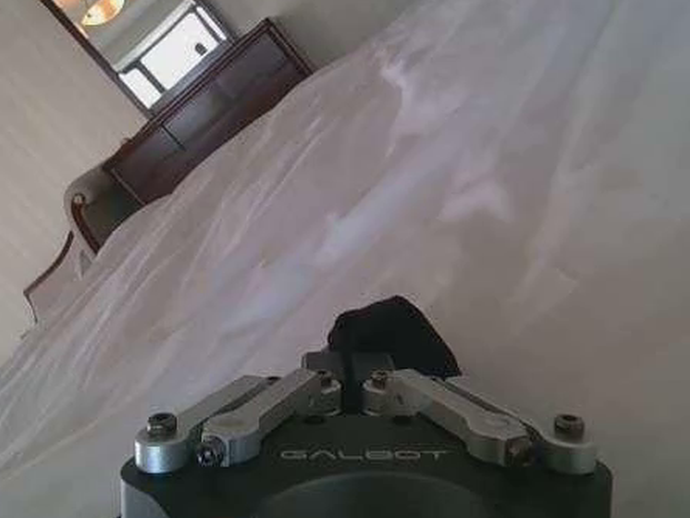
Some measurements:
- ok so pixel [634, 30] and pixel [340, 45], which one is further away from the camera in this shot
- Probably pixel [340, 45].
- Is pixel [107, 435] more in the foreground than pixel [129, 20]? Reply YES or NO.
- YES
- Tell me the distance from the viewpoint to pixel [109, 196]. A rough figure will do.
- Maybe 312 cm.
- Distance of pixel [109, 196] relative to pixel [340, 45]? A rough figure will do.
- Straight line: 150 cm.
- Is pixel [149, 321] further away from the camera than pixel [199, 383]? Reply YES or NO.
- YES
- Pixel [129, 20] from pixel [634, 30], distance? A rough figure will do.
- That's roughly 342 cm.
